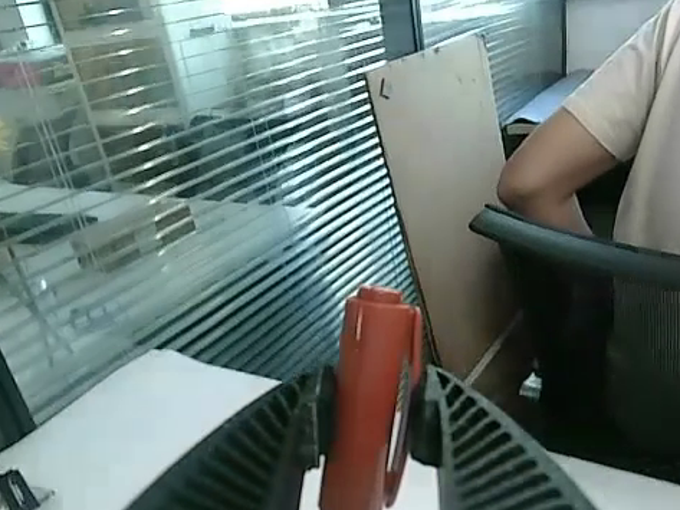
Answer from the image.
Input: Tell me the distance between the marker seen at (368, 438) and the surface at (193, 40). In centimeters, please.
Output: Approximately 82.6 centimeters.
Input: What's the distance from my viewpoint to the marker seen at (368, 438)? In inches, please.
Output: Approximately 5.1 inches.
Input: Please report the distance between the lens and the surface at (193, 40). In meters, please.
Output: Roughly 0.870 meters.
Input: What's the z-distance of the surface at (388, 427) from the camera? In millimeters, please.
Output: Maybe 130 millimeters.
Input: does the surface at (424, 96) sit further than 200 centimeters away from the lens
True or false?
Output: false
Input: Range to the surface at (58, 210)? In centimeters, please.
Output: I'd estimate 75.2 centimeters.
